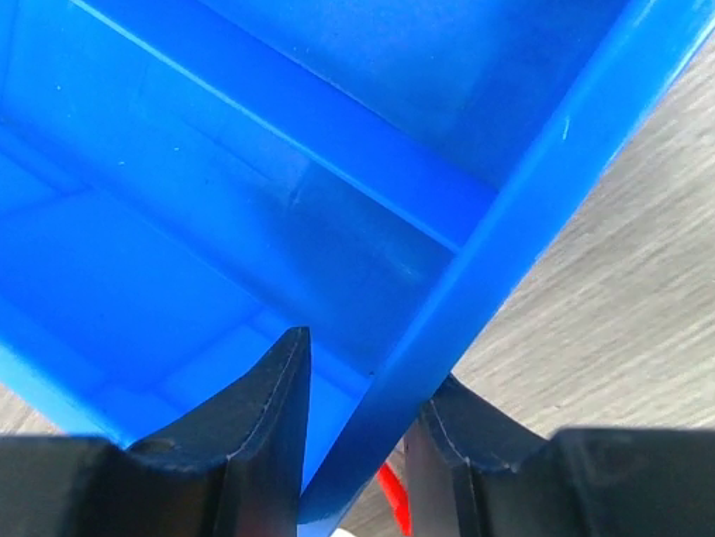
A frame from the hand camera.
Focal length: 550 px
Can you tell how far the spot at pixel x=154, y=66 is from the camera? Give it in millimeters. 186
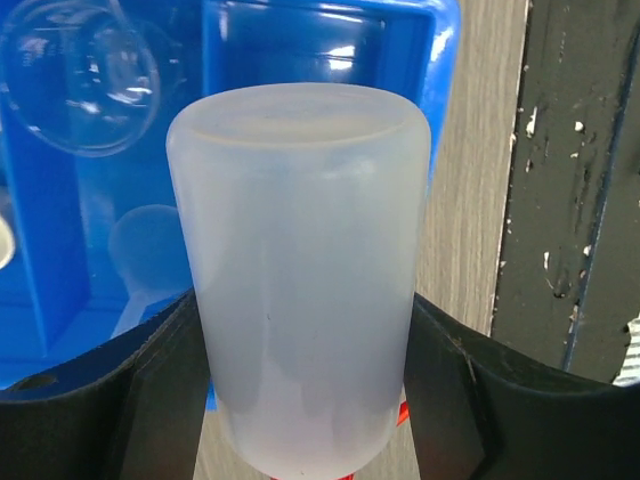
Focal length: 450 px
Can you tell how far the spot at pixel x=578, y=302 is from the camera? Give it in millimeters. 316
